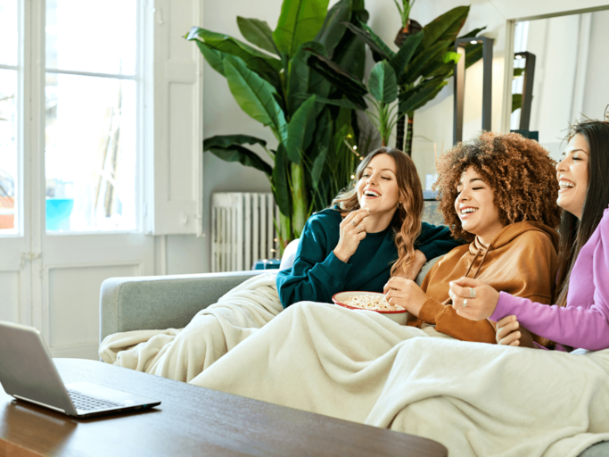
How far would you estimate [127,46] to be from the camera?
12.6ft

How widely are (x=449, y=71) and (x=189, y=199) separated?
1808 mm

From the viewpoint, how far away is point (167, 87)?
3.82 m

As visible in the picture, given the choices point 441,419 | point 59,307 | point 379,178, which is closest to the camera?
point 441,419

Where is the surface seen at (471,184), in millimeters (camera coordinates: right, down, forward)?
(511, -135, 1838)

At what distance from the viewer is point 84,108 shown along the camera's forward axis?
12.3ft

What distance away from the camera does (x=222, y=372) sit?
1.37 metres

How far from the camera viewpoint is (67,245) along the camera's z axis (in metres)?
3.63

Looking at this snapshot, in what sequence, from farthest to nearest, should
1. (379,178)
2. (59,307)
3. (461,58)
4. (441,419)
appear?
(59,307), (461,58), (379,178), (441,419)

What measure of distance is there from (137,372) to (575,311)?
1.00 metres

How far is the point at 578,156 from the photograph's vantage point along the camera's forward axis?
1.50m

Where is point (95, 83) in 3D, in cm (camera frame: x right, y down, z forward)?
(-132, -92, 379)

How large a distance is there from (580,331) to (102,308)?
5.35ft

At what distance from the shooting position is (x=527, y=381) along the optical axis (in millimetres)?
1177

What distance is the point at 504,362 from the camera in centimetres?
118

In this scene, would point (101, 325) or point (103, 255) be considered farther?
point (103, 255)

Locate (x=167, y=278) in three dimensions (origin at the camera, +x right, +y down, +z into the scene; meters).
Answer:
(-0.53, 0.19, 2.30)

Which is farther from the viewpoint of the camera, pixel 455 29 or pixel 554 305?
pixel 455 29

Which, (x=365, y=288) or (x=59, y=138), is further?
(x=59, y=138)

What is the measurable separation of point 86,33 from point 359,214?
2551mm

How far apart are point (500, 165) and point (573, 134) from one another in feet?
0.91

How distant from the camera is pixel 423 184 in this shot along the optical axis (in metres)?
4.20

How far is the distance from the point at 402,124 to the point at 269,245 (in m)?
1.22
